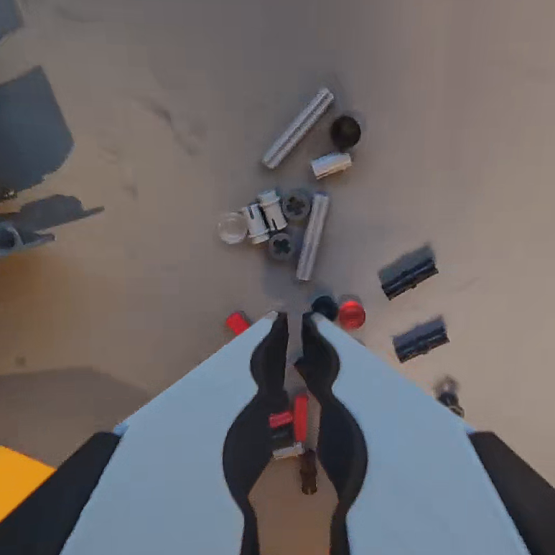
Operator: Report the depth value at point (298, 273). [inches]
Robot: 6.5 in or so.
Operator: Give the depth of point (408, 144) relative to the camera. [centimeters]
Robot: 15.7 cm or so.
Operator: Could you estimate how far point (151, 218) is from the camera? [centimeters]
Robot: Looks like 16.5 cm.
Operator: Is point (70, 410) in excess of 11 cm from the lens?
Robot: yes
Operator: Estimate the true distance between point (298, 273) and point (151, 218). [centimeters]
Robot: Estimated: 4.3 cm.
